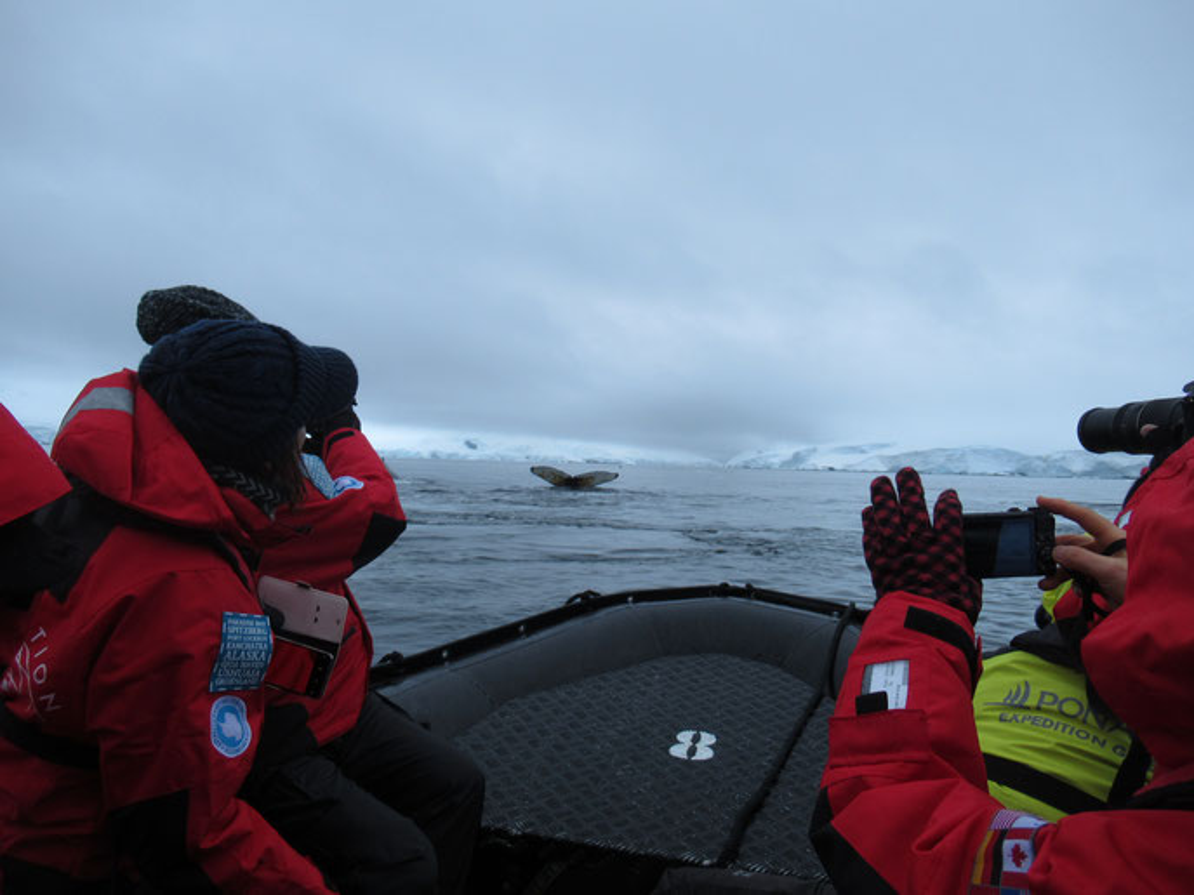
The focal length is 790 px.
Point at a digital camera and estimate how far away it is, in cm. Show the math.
Position in the image: (1008, 543)
Endpoints: (963, 544), (1054, 541)
Span in the image = √((1054 - 963)² + (544 - 541)²) = 91 px
True span ≈ 9.9 cm
Depth = focal length · true span / span in the image = 790 · 9.9 / 91 = 85.9 cm
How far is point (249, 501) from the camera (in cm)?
92.7
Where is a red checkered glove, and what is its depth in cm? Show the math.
Position in the image: (918, 544)
Endpoints: (875, 480), (972, 623)
Span in the image = √((972 - 875)² + (623 - 480)²) = 173 px
True span ≈ 18.8 cm
Depth = focal length · true span / span in the image = 790 · 18.8 / 173 = 85.8 cm
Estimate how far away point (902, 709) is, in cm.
73.9
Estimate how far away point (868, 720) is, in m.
0.752
